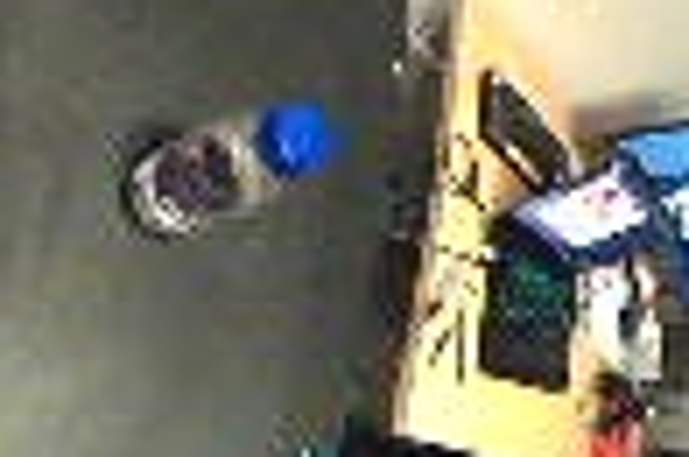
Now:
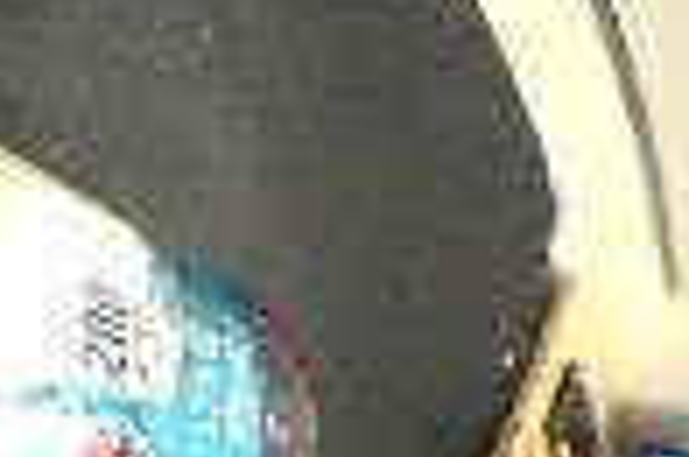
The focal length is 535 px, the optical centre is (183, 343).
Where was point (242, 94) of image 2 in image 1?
out of view
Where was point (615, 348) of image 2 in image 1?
[529, 44]
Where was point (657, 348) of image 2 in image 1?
[575, 32]
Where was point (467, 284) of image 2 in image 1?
[320, 17]
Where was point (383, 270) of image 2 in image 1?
[221, 23]
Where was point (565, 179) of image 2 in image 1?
out of view
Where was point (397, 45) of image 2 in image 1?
out of view
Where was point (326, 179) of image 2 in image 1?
out of view
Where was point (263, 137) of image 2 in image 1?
out of view
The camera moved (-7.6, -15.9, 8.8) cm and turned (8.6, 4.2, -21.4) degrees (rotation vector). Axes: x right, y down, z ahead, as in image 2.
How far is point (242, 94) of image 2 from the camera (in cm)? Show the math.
In image 1: out of view, so can't triangulate
Estimated depth ≈ 37.7 cm
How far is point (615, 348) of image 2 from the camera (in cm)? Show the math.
In image 1: (529, 44)
Lens distortion: too large to triangulate
Estimated depth ≈ 88.2 cm
